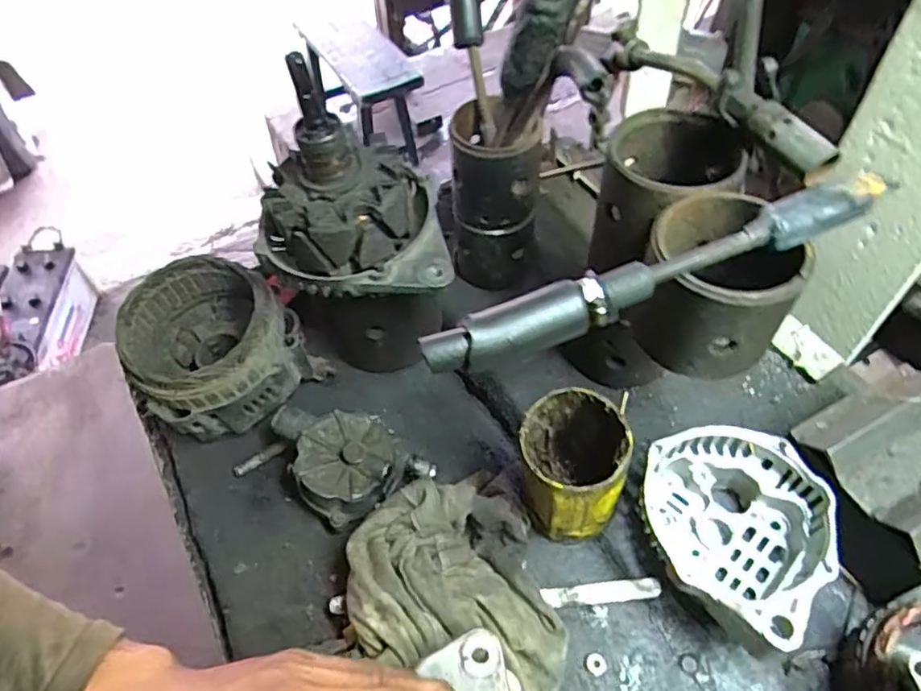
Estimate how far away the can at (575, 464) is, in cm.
46.6
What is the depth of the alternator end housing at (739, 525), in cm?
44.8
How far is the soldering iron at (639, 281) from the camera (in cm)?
33.3
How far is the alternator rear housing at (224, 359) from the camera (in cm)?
55.2
